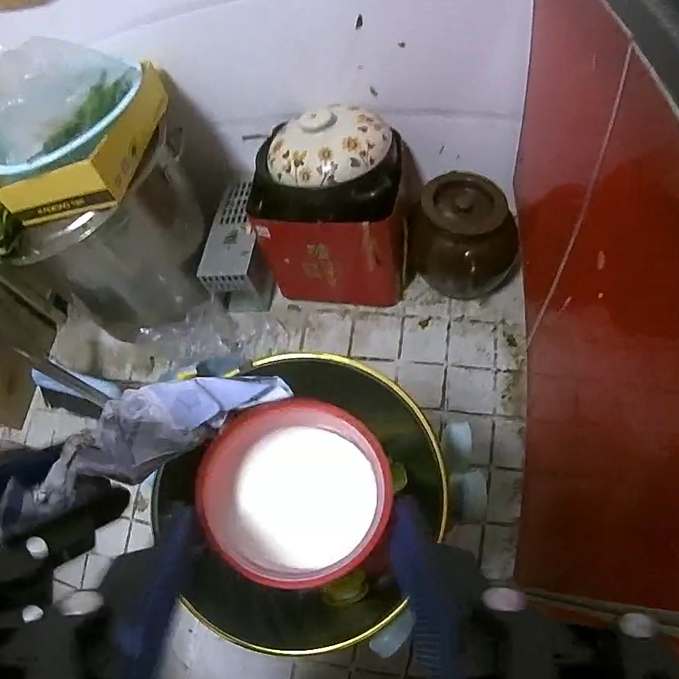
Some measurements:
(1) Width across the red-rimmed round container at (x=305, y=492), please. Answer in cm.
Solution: roughly 5.1 cm
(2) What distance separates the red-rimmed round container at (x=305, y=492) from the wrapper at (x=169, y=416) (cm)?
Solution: roughly 7.8 cm
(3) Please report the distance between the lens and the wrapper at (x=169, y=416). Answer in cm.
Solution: roughly 17.9 cm
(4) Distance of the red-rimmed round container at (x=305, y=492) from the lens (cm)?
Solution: roughly 12.3 cm
